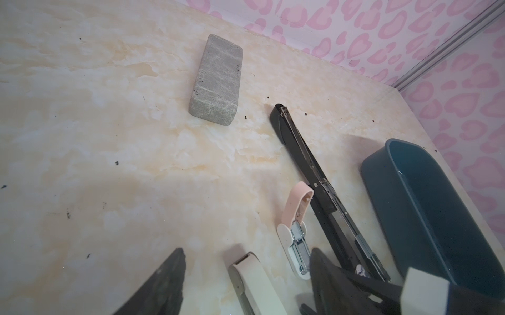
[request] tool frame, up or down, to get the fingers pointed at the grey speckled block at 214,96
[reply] up
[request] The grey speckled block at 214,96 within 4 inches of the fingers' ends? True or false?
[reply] false
